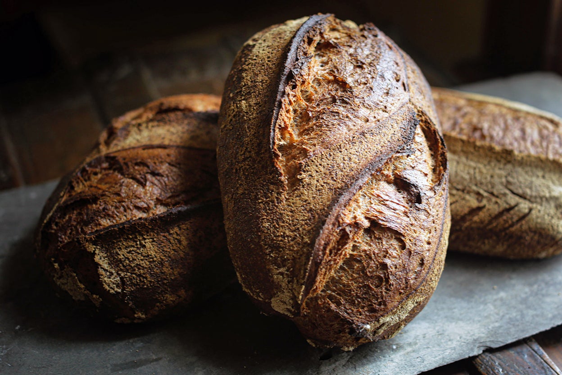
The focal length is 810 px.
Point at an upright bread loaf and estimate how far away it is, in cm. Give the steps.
Location: (332, 179)
Edge pixels: (307, 17), (357, 345)
Size in pixels = sqrt((357 - 307)^2 + (345 - 17)^2) = 332 px
Actual size: about 23.5 cm
Distance = focal length * actual size / size in pixels = 810 * 23.5 / 332 = 57.3 cm
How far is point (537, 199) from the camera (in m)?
0.688
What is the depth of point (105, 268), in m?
0.602
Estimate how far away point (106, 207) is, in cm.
61.2
